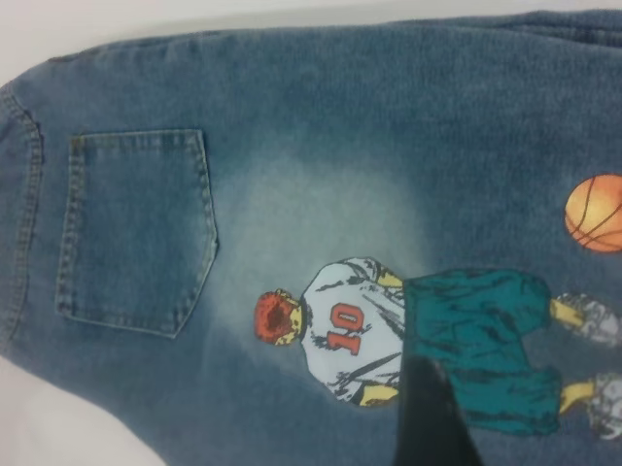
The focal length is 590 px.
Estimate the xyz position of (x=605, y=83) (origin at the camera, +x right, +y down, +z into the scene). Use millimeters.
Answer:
(116, -60, 231)

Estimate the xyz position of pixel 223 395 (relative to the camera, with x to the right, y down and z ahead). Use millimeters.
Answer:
(-45, 85, 321)

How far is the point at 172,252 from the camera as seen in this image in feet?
1.141

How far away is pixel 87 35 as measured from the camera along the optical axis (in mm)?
401

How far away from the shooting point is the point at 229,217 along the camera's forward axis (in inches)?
12.77

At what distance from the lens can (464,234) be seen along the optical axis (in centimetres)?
25.5

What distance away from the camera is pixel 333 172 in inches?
11.34

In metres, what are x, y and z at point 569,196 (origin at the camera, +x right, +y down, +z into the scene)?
(0.104, -0.017, 0.236)

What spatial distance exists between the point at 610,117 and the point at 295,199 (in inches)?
5.63

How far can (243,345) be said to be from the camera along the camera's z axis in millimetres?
317

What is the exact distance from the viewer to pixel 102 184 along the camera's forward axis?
0.384 meters

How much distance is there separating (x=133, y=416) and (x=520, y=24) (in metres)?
0.296

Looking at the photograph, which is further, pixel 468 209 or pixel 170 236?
pixel 170 236

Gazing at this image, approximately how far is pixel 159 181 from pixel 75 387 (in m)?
0.147

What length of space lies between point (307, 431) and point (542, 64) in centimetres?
19.8

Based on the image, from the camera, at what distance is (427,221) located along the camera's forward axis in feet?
0.862

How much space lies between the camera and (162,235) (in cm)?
35.3

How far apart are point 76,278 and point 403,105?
243 millimetres

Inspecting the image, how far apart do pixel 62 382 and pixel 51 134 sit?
16.9cm

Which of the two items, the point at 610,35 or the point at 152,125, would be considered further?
the point at 152,125

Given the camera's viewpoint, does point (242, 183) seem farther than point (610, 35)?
Yes
